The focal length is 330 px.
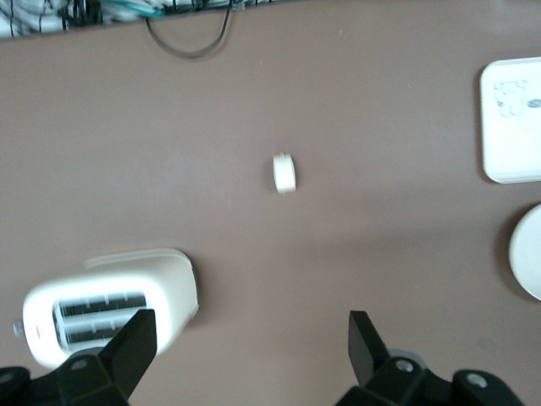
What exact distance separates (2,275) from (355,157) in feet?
2.371

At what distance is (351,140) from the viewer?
0.615m

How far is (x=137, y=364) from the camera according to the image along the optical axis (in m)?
0.130

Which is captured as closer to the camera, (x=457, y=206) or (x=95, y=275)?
(x=95, y=275)

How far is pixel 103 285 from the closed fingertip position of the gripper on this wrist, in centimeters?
40.3

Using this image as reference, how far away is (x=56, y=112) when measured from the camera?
61.8 cm

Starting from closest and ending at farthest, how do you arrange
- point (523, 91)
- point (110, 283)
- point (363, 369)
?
point (363, 369)
point (110, 283)
point (523, 91)

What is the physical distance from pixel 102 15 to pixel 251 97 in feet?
1.042

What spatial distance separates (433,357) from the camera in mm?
634

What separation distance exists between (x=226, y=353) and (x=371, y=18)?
0.693m

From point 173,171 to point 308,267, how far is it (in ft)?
1.034

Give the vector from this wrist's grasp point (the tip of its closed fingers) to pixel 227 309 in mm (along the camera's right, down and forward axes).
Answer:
(-78, 137, 471)

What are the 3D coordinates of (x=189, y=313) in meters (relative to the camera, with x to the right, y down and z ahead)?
(-0.148, 0.189, 0.578)

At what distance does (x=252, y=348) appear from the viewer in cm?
63.8

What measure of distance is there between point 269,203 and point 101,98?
0.374 metres

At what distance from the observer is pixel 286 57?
608 millimetres

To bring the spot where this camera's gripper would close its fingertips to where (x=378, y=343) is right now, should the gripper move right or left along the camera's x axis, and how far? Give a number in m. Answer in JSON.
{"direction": "right", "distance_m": 0.049}

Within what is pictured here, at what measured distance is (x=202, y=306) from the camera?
63.5cm

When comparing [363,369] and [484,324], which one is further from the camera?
[484,324]

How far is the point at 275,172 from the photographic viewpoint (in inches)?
23.03

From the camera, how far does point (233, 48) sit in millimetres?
608

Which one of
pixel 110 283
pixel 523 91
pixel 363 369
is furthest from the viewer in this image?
pixel 523 91

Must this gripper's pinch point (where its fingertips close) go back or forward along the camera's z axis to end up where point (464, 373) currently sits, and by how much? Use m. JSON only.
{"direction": "back", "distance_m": 0.064}

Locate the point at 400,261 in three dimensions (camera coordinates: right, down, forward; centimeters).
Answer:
(24.3, 10.6, 62.5)

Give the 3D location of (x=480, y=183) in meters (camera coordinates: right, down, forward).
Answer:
(0.393, -0.045, 0.615)
